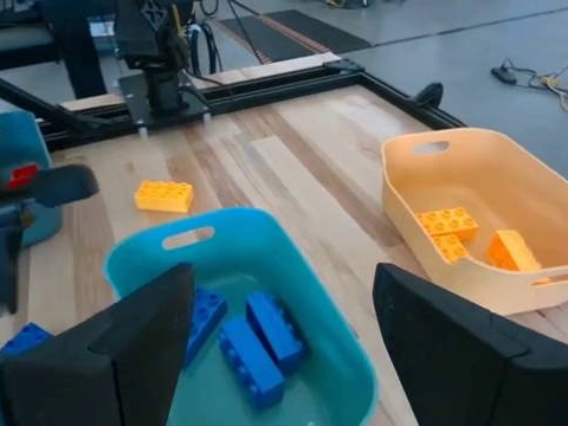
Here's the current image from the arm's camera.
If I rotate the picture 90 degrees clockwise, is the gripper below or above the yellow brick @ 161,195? Below
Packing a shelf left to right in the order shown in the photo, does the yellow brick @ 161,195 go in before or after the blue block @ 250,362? Before
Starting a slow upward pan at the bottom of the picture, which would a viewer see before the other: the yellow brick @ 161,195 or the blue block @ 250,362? The blue block
